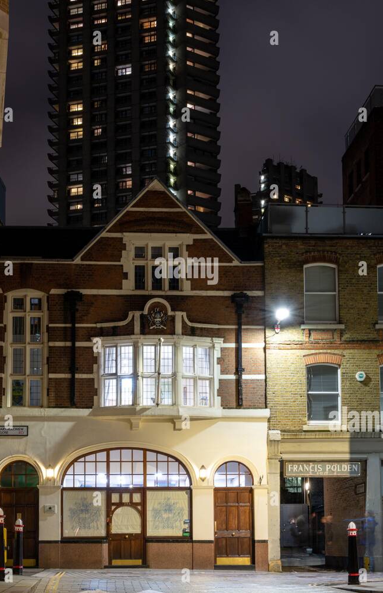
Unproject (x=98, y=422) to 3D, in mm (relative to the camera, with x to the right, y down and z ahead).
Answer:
(-2864, 3870, 31314)

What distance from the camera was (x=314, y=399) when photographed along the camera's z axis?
32363 mm

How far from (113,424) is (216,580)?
285 inches

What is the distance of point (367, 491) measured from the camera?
105 ft

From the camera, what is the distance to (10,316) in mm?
31910

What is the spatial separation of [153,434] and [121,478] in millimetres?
1655

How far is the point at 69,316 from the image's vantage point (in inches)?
1255

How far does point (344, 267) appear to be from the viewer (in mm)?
32868

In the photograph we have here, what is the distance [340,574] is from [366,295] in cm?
896

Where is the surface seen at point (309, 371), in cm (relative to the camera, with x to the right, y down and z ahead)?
(375, 239, 3246)

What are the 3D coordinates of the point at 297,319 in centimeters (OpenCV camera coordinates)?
(338, 74, 3245)

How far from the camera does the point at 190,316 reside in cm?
3216

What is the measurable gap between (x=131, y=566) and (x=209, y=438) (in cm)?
452

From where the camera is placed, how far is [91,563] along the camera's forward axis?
30720 mm

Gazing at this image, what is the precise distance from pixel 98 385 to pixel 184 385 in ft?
8.92

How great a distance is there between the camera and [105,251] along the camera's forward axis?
32331mm

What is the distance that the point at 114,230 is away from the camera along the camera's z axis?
3236 cm

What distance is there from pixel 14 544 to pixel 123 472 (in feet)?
17.2
